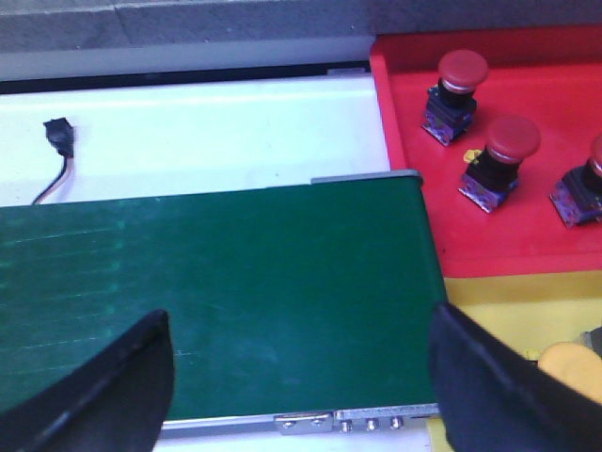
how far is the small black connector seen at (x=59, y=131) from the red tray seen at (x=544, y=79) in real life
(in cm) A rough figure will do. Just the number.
46

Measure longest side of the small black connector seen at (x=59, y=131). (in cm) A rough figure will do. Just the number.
4

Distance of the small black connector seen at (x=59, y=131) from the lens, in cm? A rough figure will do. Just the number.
43

